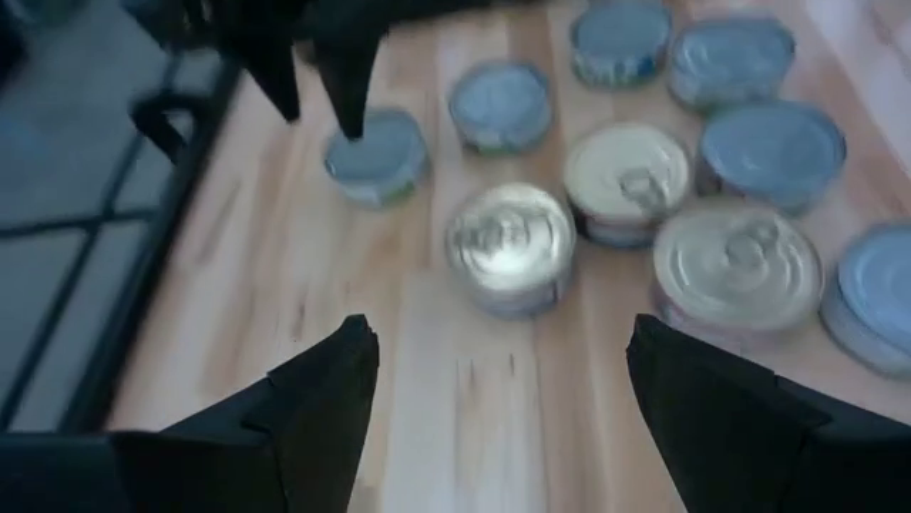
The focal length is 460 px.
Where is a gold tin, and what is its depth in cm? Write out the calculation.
Position in the image: (508, 245)
Edges: (480, 195), (552, 303)
Apparent size = sqrt((552 - 480)^2 + (303 - 195)^2) = 130 px
Physical size ≈ 8.8 cm
Distance from the camera = focal length * physical size / apparent size = 460 * 8.8 / 130 = 31.1 cm
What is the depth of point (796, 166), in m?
0.295
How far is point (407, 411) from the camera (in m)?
0.300
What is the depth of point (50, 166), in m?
2.133
